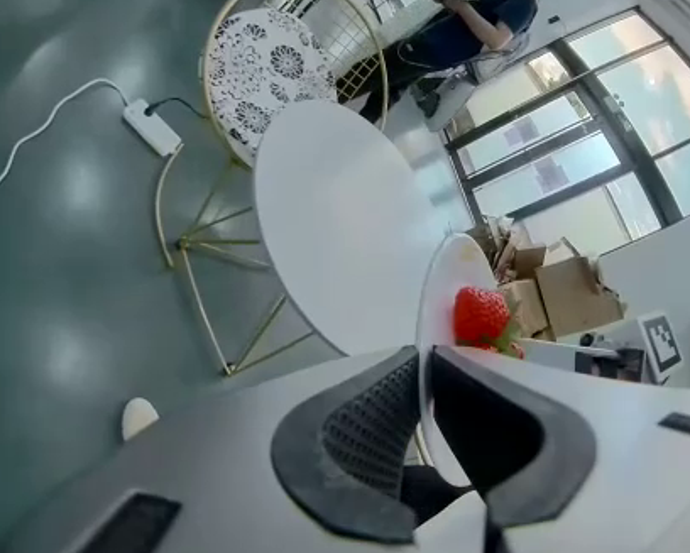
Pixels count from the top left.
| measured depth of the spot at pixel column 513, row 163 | 309.5 cm |
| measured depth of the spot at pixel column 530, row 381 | 6.5 cm |
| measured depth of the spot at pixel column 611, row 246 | 221.1 cm |
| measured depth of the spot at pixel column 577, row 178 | 243.6 cm |
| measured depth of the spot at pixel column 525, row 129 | 288.9 cm |
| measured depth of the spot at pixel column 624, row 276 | 192.7 cm |
